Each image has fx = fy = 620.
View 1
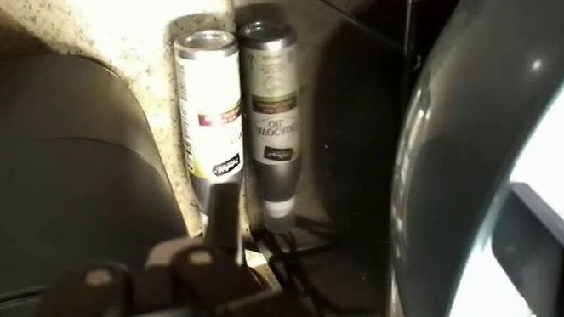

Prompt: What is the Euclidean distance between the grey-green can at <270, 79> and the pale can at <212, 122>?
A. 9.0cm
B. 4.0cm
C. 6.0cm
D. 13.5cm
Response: C

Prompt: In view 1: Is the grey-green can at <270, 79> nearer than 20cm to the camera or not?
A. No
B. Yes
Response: A

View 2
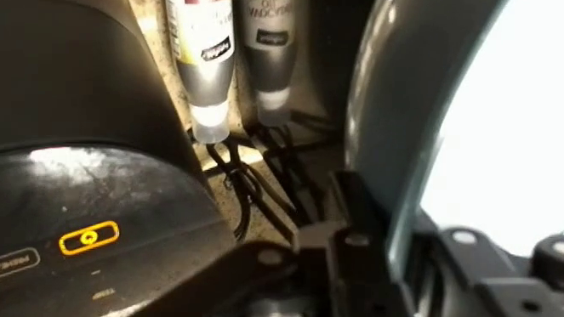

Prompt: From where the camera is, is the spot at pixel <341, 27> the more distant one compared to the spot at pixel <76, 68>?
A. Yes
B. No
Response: A

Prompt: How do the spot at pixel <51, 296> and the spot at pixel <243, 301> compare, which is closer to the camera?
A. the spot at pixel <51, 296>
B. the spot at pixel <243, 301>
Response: B

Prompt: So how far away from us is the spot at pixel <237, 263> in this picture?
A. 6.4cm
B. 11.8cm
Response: B

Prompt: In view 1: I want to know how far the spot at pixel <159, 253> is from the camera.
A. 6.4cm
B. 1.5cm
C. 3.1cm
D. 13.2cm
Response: D

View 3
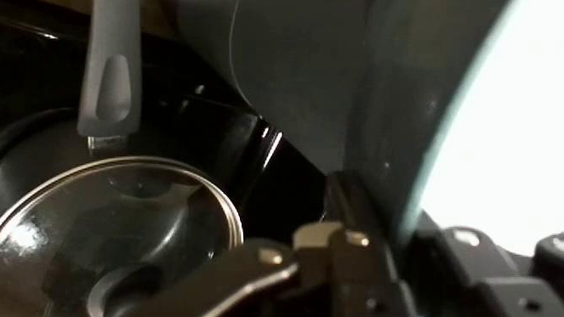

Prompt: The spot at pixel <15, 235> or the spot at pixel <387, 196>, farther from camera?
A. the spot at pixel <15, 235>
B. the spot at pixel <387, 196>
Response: A

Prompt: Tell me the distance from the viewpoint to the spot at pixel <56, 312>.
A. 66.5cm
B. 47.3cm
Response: B

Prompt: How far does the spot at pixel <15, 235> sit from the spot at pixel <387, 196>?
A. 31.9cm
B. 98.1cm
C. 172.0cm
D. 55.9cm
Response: A

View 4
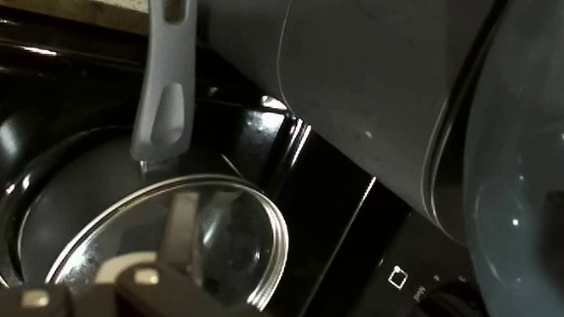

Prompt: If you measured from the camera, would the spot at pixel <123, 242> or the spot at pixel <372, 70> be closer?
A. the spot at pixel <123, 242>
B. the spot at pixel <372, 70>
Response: B

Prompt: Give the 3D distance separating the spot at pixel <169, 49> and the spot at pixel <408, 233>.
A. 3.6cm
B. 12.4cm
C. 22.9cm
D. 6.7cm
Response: C

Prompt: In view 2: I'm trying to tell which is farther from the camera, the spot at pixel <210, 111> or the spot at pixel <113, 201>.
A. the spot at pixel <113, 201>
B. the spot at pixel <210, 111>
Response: B

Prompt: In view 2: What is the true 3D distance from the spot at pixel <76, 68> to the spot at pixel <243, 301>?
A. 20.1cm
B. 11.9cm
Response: A

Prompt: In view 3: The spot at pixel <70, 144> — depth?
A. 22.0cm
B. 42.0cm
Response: B

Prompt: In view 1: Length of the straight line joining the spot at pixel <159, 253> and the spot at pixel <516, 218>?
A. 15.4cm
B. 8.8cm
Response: B

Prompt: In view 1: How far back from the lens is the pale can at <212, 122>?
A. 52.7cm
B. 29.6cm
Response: A

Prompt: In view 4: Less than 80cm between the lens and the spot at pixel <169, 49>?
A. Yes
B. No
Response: A

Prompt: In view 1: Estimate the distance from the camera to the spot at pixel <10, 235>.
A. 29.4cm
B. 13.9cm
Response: A

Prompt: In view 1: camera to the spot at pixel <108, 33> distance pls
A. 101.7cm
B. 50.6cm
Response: B

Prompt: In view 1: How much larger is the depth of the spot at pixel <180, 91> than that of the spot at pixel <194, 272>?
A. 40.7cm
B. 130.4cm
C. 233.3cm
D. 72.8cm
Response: A

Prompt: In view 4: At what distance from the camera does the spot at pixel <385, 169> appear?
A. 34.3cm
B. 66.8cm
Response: A

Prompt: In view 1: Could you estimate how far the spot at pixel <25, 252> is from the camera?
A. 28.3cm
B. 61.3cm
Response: A

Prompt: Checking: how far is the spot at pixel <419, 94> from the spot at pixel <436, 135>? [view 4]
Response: 2.2cm

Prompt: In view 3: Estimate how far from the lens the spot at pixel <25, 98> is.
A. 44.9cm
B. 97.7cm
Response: A

